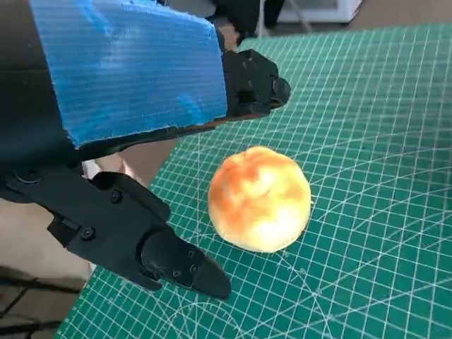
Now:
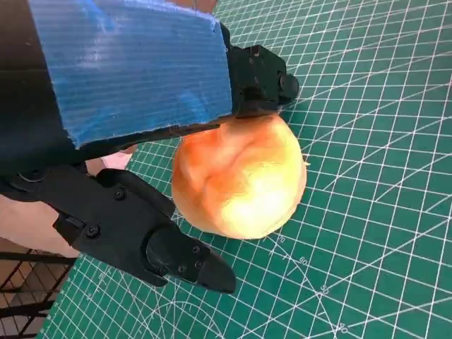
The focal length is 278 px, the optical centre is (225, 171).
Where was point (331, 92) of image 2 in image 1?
[323, 150]
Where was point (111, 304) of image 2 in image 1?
[134, 306]
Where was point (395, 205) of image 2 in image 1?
[366, 233]
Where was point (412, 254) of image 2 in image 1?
[377, 267]
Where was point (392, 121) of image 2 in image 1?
[365, 174]
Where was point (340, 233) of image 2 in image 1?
[329, 251]
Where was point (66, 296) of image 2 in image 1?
[85, 301]
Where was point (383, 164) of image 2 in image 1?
[359, 205]
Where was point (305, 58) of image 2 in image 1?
[303, 121]
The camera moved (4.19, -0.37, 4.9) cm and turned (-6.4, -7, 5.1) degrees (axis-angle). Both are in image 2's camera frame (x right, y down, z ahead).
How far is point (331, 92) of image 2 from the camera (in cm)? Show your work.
In image 1: (323, 150)
Lens distortion: small
With the camera's turn undone = (323, 150) rotated by (6.4, 7, -5.1) degrees = (361, 105)
Shift in x = 361 - 331 = 30 px
Pixels from centre = 361 - 225 = 136 px
Depth = (focal length * move right - pixels from centre * move ahead) / shift = (278 * 4.19 - 136 * 4.9) / 30 = (1164.82 - 666.4) / 30 = 498.42 / 30 = 16.6 cm
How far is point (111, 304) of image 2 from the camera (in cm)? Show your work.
In image 1: (134, 306)
Lens distortion: small
With the camera's turn undone = (134, 306) rotated by (6.4, 7, -5.1) degrees = (184, 272)
Shift in x = 184 - 111 = 73 px
Pixels from centre = 184 - 225 = -41 px
Depth = (focal length * move right - pixels from centre * move ahead) / shift = (278 * 4.19 - (-41) * 4.9) / 73 = (1164.82 - (-200.9)) / 73 = 1365.72 / 73 = 18.7 cm
